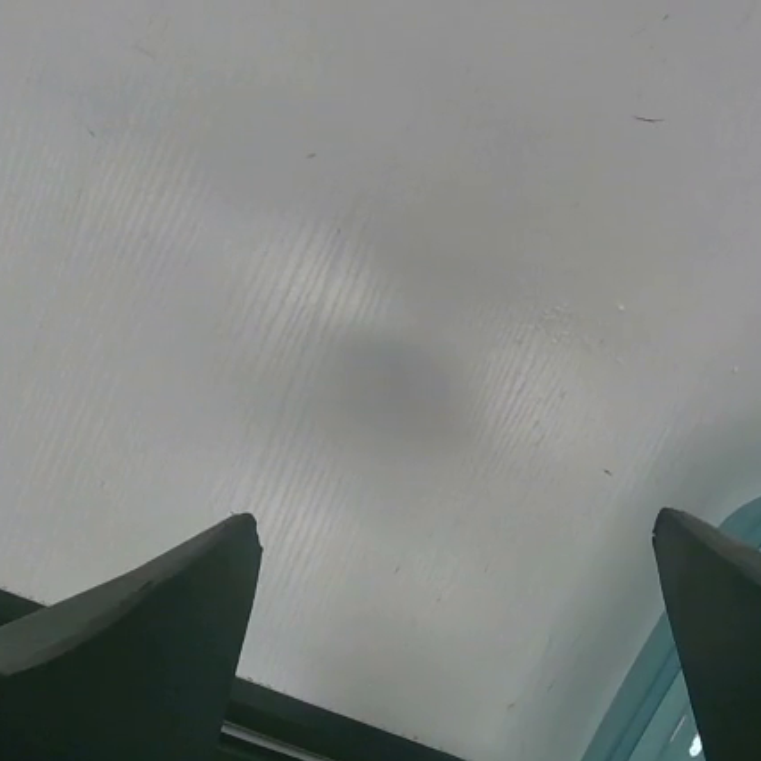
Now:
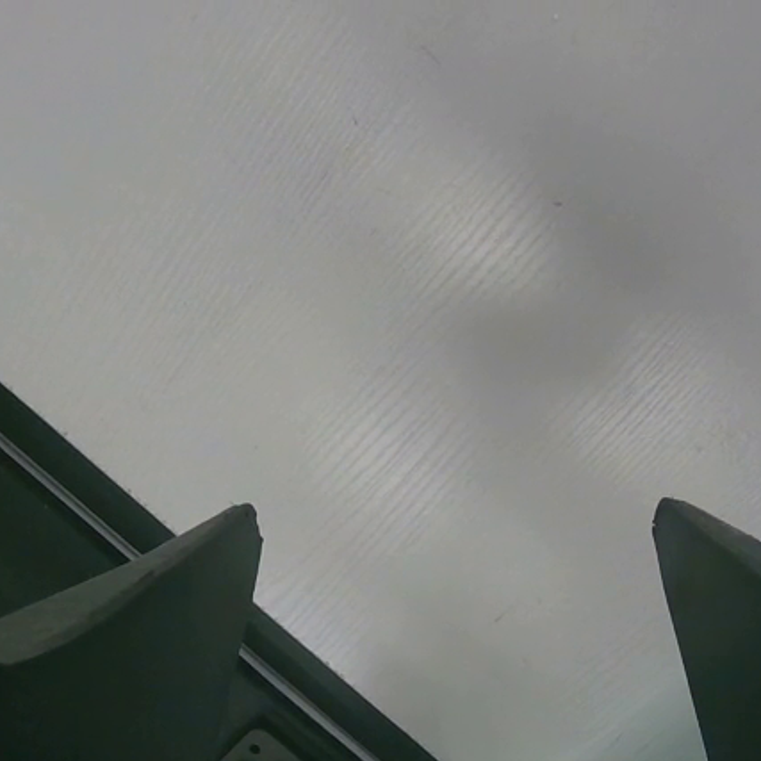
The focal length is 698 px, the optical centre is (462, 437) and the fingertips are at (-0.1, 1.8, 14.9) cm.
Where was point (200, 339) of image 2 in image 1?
[5, 395]
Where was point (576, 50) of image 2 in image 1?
out of view
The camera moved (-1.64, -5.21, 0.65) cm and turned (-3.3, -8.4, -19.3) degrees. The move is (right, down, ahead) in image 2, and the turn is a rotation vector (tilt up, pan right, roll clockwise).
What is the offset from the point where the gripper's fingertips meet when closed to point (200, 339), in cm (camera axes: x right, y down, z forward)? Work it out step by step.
Match in image 1: (5, 395)
Lens distortion: small
With the camera's turn undone = (5, 395) rotated by (3.3, 8.4, 19.3) degrees = (176, 237)
Shift in y = 237 - 339 = -102 px
Pixels from centre = 237 - 437 = -200 px
Depth = (focal length * move down - pixels from centre * move ahead) / shift = (698 * (-5.21) - (-200) * 0.65) / (-102) = (-3636.58 - (-130)) / (-102) = -3506.58 / (-102) = 34.4 cm
Right of the camera = (x - centre x) * depth / focal length = (200 - 462) * 34.4 / 698 = -12.9 cm
Down from the camera = (y - centre y) * depth / focal length = (339 - 437) * 34.4 / 698 = -4.8 cm
From the fingertips = (right, down, depth) - fingertips = (-12.9, -4.8, 34.4) - (-0.1, 1.8, 14.9) = (-12.8, -6.6, 19.5) cm
Is that point where the fingertips would close? no
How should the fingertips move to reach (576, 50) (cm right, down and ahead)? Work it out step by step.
Match in image 1: out of view, so can't triangulate
Depth by eye: about 29.3 cm
Right of the camera: about 4.9 cm
Down from the camera: about -16.4 cm
From the fingertips = (right, down, depth) - fingertips = (4.9, -16.4, 29.3) - (-0.1, 1.8, 14.9) = (5.0, -18.2, 14.4) cm
Is that point where the fingertips would close? no
